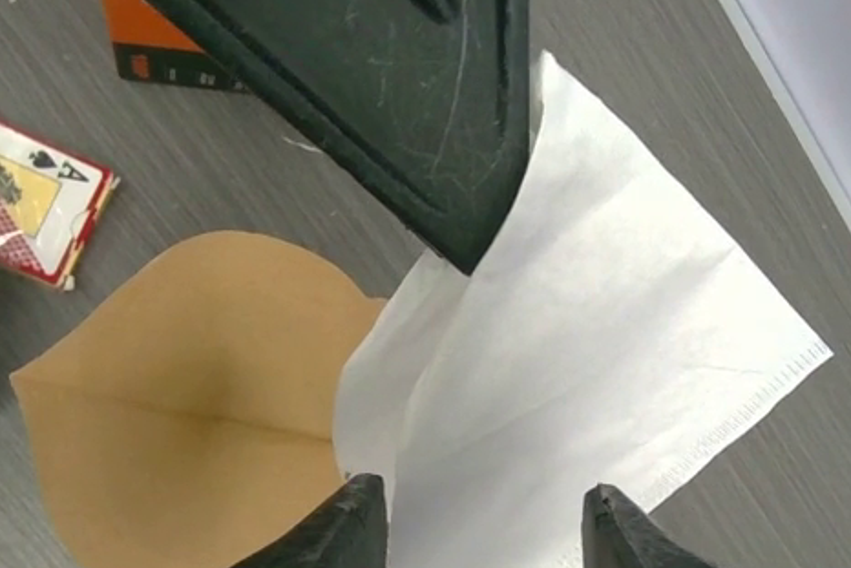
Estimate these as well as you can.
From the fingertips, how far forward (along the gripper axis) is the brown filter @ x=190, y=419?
96 mm
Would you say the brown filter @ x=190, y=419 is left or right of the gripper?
left
